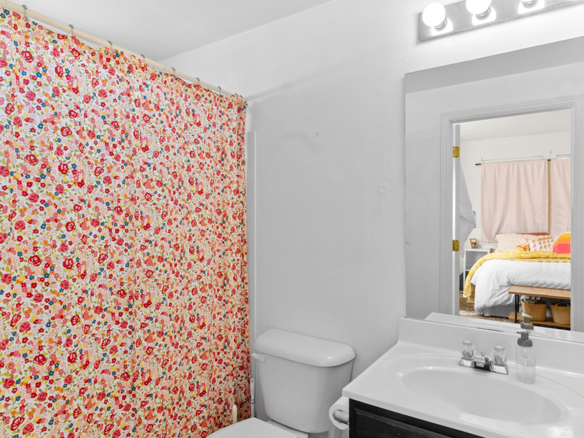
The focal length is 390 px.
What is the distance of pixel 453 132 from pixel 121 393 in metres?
1.64

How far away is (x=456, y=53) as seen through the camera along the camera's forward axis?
1.53 meters

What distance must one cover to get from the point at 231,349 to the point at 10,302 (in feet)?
3.54

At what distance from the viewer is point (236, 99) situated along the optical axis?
6.67 feet

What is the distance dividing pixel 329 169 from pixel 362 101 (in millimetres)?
335

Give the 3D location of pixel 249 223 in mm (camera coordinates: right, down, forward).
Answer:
(-226, 25, 2107)

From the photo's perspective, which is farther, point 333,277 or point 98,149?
point 333,277

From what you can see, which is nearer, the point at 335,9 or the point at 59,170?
the point at 59,170

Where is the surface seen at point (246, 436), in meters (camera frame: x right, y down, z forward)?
(-0.19, 0.93, 1.65)

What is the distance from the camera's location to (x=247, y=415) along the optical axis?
2.12m

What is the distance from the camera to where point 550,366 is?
1.34 m

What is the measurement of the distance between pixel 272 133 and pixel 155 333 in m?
1.10

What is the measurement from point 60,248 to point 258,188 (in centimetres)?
101

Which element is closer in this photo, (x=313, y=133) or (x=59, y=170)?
(x=59, y=170)

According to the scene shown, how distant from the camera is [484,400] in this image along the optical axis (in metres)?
1.29

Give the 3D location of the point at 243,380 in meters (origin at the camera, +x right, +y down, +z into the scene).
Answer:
(-0.26, 0.88, 2.10)

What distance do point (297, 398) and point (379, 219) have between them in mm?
874

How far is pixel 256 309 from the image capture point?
210cm

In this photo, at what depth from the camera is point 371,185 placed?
1708 millimetres

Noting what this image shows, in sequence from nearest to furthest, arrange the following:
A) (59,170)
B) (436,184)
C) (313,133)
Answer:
(59,170) < (436,184) < (313,133)

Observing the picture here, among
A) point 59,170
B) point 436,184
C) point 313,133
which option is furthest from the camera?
point 313,133

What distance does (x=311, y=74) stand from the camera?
1.88 m

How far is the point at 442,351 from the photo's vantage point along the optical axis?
1.51 m
